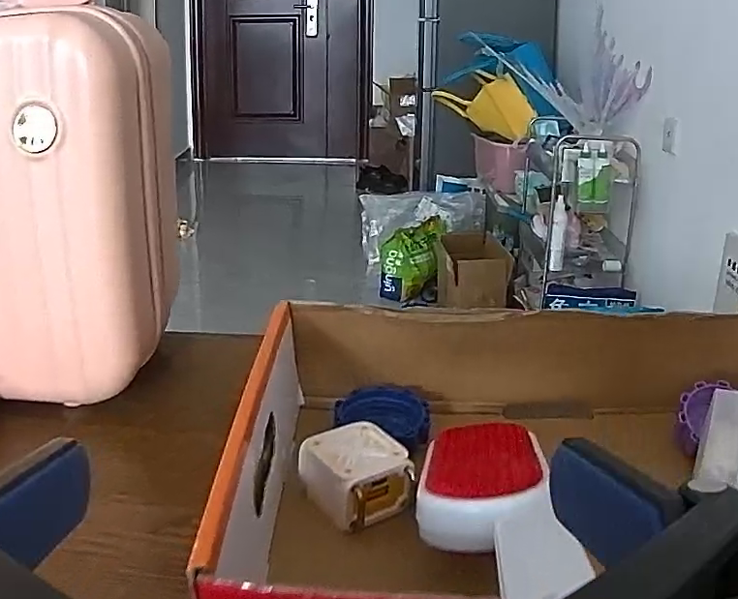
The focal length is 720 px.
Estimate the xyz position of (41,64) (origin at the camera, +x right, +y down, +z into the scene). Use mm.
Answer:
(-163, -117, 322)

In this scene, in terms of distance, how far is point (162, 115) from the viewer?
420 mm

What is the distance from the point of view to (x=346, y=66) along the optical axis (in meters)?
4.414

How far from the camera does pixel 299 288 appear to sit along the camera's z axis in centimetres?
269.8

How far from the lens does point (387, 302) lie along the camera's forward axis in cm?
254.7

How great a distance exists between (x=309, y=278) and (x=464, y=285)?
0.797m

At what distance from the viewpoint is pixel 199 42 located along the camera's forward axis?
434.3 centimetres

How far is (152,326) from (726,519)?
380 mm

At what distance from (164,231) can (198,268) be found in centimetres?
246.3

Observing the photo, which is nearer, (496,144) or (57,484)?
(57,484)

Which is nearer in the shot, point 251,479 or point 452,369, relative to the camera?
point 251,479

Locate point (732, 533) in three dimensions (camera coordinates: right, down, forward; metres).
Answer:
(0.047, 0.030, 0.082)

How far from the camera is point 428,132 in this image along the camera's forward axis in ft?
9.571

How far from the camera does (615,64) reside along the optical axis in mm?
2066

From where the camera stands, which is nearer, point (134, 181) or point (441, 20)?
point (134, 181)

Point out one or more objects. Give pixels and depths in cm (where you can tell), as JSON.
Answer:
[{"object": "orange-edged cardboard box", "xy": [244, 445], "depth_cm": 27.7}, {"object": "purple lid", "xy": [694, 408]}, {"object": "blue cap", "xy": [382, 411]}, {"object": "red-and-white brush", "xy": [481, 484], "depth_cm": 26.7}]

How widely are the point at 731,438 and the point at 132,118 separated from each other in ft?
1.148

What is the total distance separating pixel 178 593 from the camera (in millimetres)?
284
